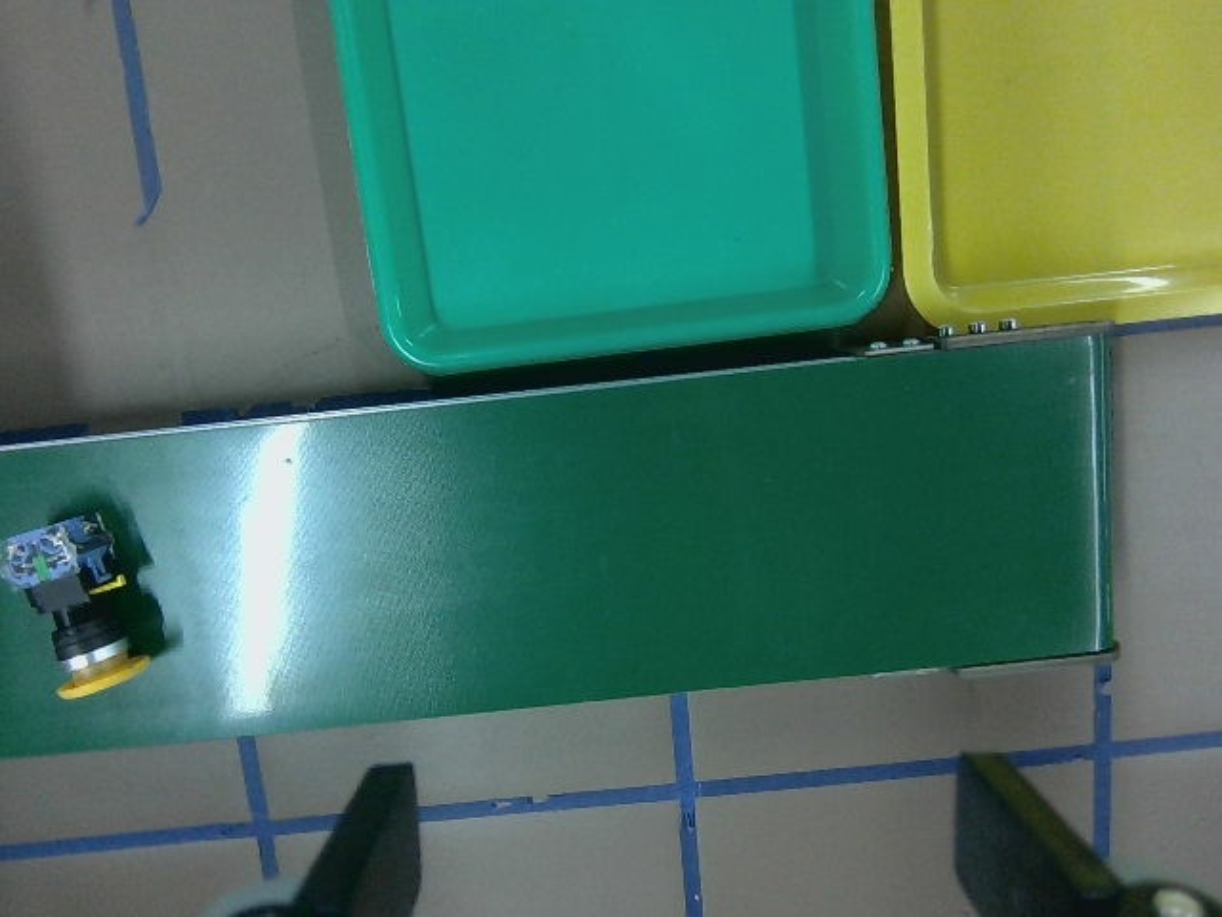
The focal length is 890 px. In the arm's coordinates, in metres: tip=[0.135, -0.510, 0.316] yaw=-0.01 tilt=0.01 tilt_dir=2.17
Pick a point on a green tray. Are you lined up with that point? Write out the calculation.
Green tray: pixel (596, 176)
Going straight down, the gripper lands at: (645, 527)
Gap right in the image ≈ -0.020 m
Gap up in the image ≈ 0.170 m
Image right, in the arm's axes = (cos(yaw), sin(yaw)) = (cos(-0.01), sin(-0.01)) = (1.000, -0.010)
Image up, in the arm's axes = (-sin(yaw), cos(yaw)) = (0.010, 1.000)
Move = gap right · image right + gap up · image up = -0.020 · (1.000, -0.010) + 0.170 · (0.010, 1.000) = (-0.018, 0.170) m
New position = tip + move = (0.135, -0.510) + (-0.018, 0.170) = (0.117, -0.340) m
Distance to move = √((-0.018)² + 0.170²) = 0.171 m
Lined up (within 0.02 m)? 0.171 ≥ 0.02, so no
